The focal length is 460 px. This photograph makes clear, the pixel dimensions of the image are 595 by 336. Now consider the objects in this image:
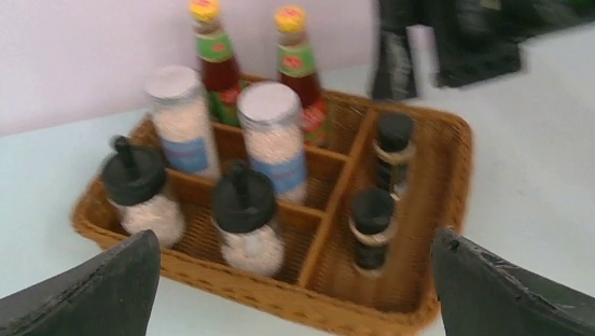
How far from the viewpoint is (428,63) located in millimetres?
719

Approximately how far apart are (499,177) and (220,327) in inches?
14.96

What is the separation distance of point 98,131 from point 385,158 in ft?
1.397

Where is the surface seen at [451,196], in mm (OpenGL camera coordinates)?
(164, -31, -491)

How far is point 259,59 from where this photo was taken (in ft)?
2.328

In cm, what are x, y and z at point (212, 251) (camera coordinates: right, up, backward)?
(-9.5, -9.4, -51.9)

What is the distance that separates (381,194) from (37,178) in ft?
1.549

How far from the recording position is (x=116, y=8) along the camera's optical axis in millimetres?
605

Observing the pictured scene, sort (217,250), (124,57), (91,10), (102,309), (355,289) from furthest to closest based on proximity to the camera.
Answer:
(124,57)
(91,10)
(217,250)
(355,289)
(102,309)

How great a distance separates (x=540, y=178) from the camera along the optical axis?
1.869 feet

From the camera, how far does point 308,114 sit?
556 mm

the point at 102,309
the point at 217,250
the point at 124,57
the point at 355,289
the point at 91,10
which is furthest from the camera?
the point at 124,57

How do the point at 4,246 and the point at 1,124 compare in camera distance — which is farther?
the point at 1,124

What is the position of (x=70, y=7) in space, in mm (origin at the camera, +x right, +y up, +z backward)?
(-286, 203, -590)

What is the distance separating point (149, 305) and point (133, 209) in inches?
13.84

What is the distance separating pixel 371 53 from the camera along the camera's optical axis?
0.744 m

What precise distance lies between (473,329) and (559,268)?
446 mm

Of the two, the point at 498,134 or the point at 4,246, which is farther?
the point at 498,134

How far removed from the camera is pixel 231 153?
23.59 inches

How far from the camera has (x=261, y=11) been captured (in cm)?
65.6

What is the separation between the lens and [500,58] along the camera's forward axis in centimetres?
34.3

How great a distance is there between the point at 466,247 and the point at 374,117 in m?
0.476
